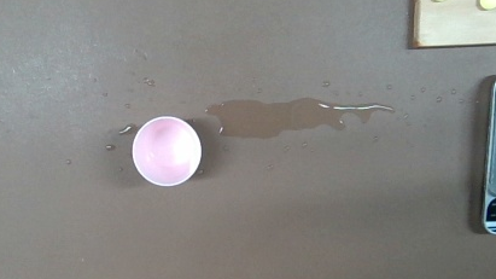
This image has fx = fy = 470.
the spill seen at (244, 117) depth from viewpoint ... 0.593 m
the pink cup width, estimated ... 0.083 m
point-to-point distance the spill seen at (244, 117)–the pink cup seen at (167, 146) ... 0.105 m
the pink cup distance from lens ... 0.598 m
